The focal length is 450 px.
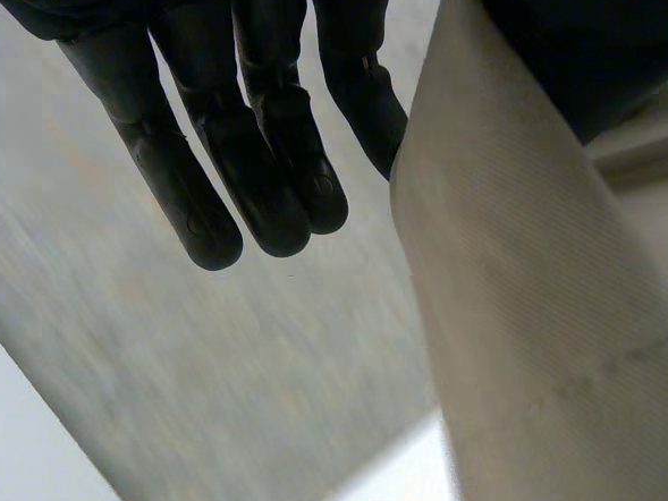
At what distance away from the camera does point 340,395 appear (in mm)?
643

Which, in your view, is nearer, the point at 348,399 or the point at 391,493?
the point at 391,493

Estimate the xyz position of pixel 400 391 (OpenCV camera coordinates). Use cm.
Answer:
(9.9, 21.0, 65.5)

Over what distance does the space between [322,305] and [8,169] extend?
1.532 ft

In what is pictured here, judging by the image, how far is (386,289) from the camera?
66.0 centimetres

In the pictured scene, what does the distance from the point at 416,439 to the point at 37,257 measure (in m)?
0.584

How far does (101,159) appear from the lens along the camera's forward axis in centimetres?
61.4

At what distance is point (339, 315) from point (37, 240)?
42.7 cm

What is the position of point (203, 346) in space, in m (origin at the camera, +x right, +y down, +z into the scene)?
(-0.184, 0.135, 0.622)

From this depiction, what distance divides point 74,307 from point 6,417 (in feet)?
0.498

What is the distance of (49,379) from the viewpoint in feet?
1.950

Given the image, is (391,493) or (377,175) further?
(377,175)

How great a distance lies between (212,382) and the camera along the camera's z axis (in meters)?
0.621

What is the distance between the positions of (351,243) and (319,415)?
0.254 m

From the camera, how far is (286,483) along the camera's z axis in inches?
24.61

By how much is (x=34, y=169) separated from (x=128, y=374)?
30.8 centimetres

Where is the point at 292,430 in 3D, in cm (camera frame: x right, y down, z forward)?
(-6.0, 25.8, 63.1)

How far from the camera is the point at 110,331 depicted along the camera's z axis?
60.7 centimetres

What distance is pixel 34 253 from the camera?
0.599 metres

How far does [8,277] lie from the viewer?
59.4 cm
